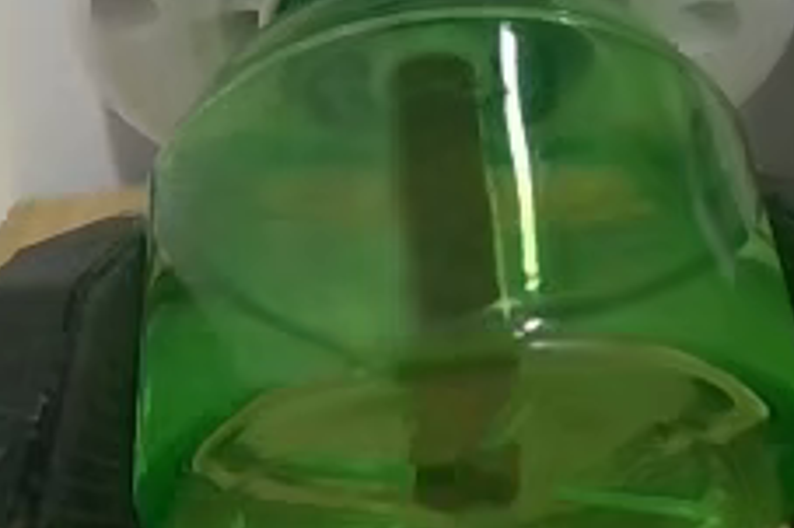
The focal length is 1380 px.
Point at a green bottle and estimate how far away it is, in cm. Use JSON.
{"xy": [470, 340], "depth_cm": 7.3}
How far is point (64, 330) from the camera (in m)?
0.078
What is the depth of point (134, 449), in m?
0.080
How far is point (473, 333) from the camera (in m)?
0.073
